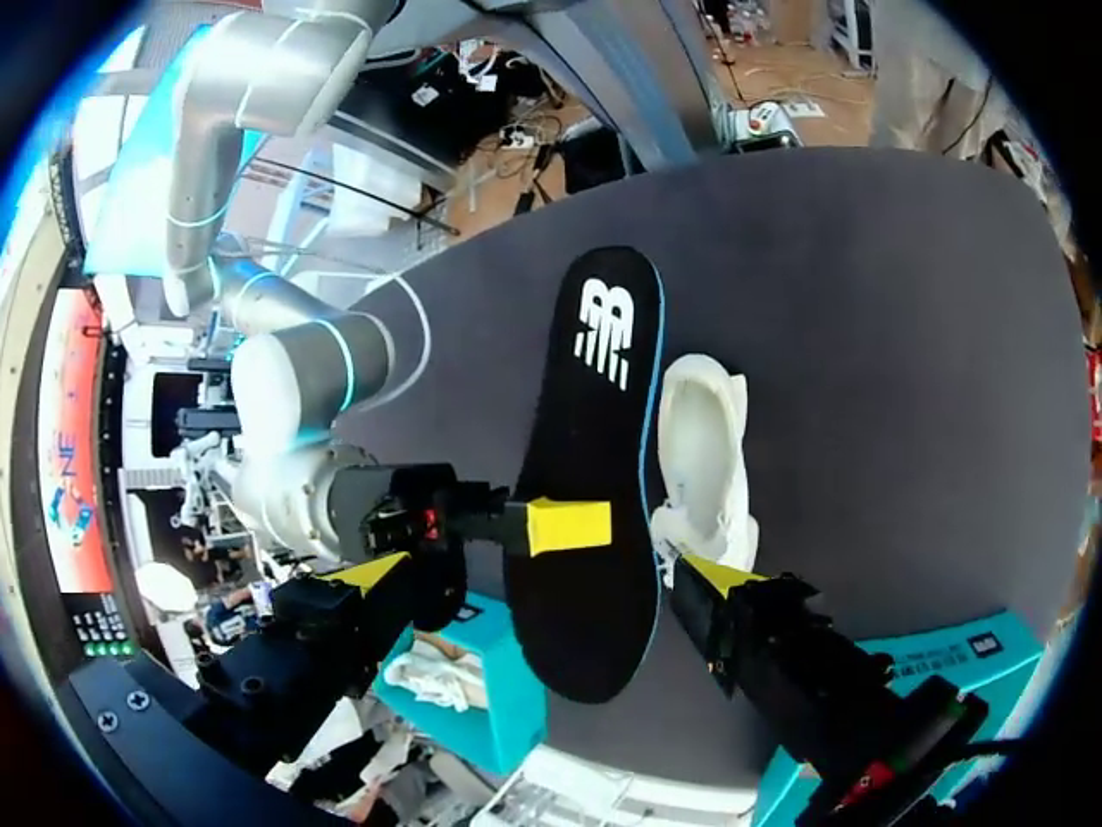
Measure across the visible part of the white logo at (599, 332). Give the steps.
Real span ≈ 2.5 cm
Edge pixels: (582, 331), (630, 336)
Apparent span = √((630 − 582)² + (336 − 331)²) = 48 px
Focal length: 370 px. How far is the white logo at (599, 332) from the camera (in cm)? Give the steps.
Distance = focal length × real span ÷ apparent span = 370 × 2.5 ÷ 48 = 19.3 cm
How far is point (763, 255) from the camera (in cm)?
34.8
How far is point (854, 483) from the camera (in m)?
0.292
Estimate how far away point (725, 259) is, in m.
0.374
